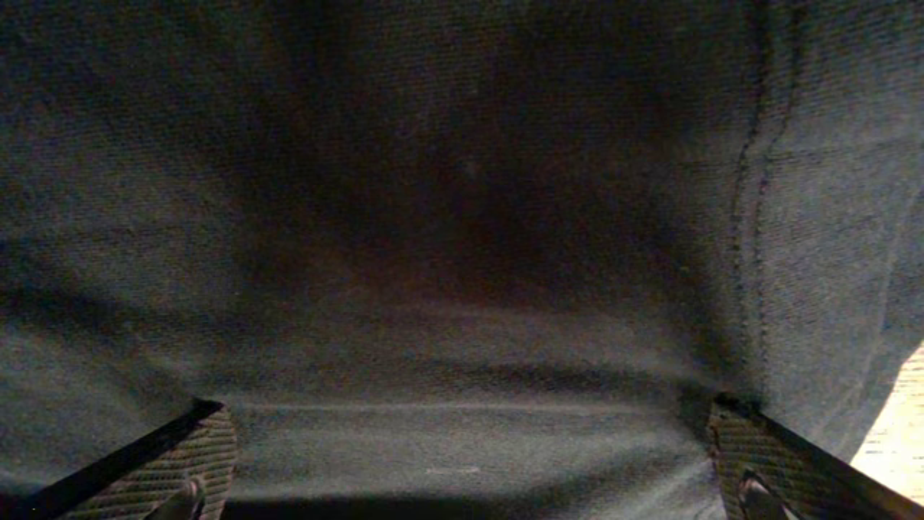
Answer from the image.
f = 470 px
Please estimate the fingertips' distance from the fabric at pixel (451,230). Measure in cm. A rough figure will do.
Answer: ~4 cm.
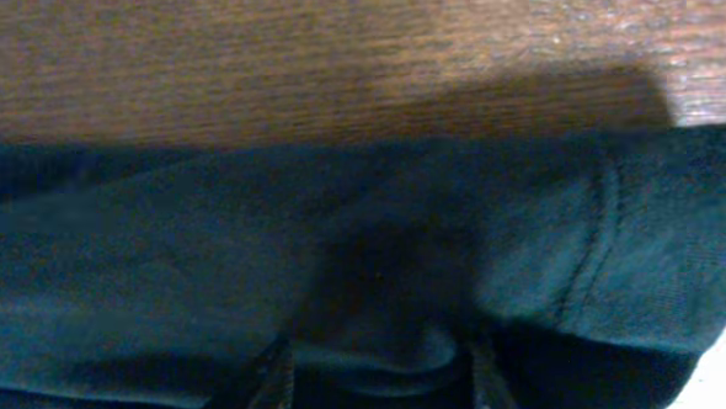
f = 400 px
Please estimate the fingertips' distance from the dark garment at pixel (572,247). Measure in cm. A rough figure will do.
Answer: ~5 cm.
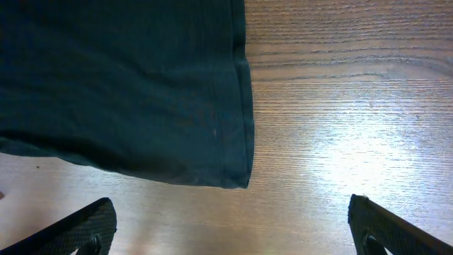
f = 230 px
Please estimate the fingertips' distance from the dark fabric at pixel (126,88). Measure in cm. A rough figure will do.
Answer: ~16 cm.
